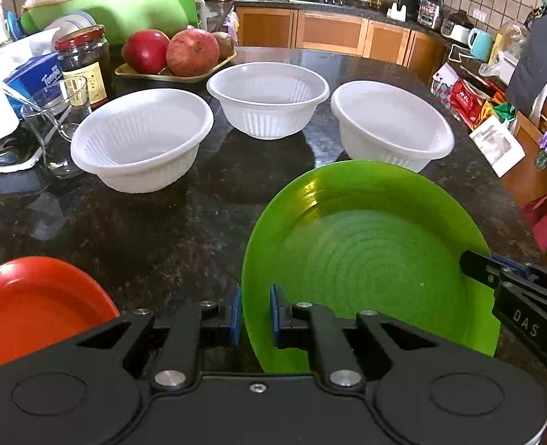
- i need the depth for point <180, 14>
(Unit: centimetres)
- 46.1 centimetres
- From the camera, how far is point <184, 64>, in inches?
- 14.2 inches
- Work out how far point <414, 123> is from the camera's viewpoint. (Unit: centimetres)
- 28.6 centimetres
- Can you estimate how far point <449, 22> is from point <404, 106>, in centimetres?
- 224.8 centimetres
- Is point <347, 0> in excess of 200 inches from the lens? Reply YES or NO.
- NO
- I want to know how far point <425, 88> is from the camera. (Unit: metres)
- 0.479 metres
